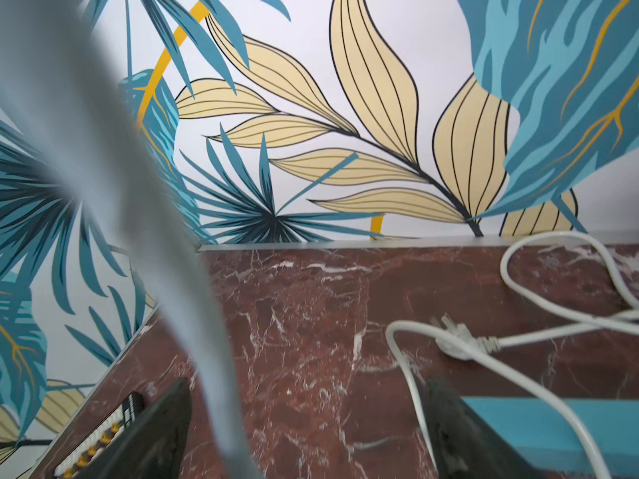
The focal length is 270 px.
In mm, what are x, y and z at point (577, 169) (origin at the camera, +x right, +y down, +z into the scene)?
(294, -75, 324)

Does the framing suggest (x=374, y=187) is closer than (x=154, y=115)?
Yes

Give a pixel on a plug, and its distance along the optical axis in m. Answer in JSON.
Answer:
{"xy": [463, 330], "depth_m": 0.291}

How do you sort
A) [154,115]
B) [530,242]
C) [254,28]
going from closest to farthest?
[254,28] < [530,242] < [154,115]

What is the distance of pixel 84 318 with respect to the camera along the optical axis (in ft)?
1.738

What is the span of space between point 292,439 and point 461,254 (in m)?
0.309

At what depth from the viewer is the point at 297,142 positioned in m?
0.421

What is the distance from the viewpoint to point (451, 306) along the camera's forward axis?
0.344 m

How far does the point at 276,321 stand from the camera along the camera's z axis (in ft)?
1.408

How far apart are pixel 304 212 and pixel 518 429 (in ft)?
1.301

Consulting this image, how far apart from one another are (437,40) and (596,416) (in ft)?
1.078

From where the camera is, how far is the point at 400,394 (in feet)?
0.975

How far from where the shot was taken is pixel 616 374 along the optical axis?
0.251 meters

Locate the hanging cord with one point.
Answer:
(215, 365)

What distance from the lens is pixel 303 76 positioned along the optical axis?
0.351 metres

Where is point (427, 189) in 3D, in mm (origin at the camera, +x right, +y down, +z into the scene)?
(156, -68, 401)

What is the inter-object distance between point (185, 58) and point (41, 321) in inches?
20.26

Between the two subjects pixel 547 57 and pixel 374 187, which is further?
pixel 374 187

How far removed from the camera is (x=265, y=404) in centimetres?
34.3

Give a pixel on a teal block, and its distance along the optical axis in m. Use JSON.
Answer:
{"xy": [595, 429], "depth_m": 0.195}
